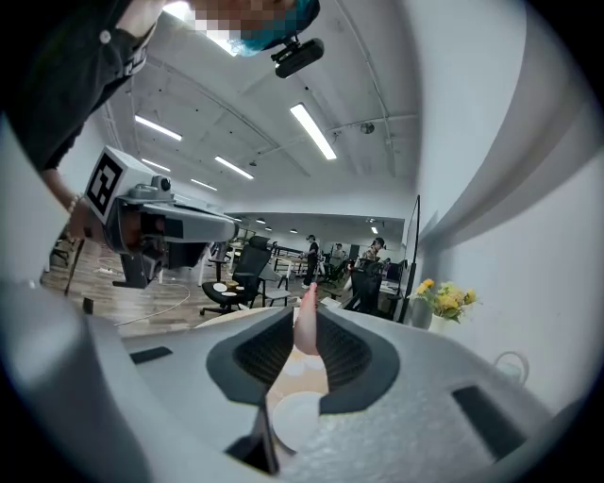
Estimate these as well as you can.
Estimate how far from the lens the spot at pixel column 266, row 129 is.
A) 2.58 metres
B) 5.58 metres
=> A) 2.58 metres
Am I right that the spot at pixel column 305, row 132 is closer to the camera than the spot at pixel column 202, row 173, or not?
A) Yes
B) No
=> A) Yes
What's the distance to the spot at pixel column 303, row 243 from the camera position?
A) 7.91 metres
B) 3.74 metres
C) 2.57 metres
D) 5.44 metres
=> D) 5.44 metres
The spot at pixel column 325, row 178 — depth?
A) 3.73 metres
B) 22.10 metres
C) 12.22 metres
D) 6.75 metres
=> A) 3.73 metres
Find the distance between the spot at pixel column 348, row 149 and the spot at pixel column 325, row 178.
A) 3.21 metres
B) 2.04 metres
C) 1.30 metres
=> C) 1.30 metres
Pick the nearer of the spot at pixel column 348, row 149 and the spot at pixel column 320, row 176.
A) the spot at pixel column 348, row 149
B) the spot at pixel column 320, row 176
=> A) the spot at pixel column 348, row 149
